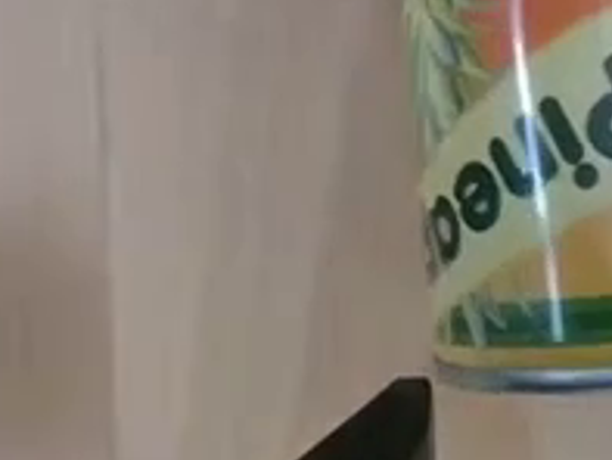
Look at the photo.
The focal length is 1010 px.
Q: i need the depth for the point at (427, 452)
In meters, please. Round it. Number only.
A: 0.09
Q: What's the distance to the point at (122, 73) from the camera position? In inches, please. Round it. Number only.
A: 7
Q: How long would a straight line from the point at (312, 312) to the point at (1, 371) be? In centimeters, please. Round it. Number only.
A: 9
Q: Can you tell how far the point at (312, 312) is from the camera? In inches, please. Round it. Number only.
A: 7
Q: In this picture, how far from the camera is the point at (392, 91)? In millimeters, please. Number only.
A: 168
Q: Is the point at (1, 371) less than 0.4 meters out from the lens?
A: Yes
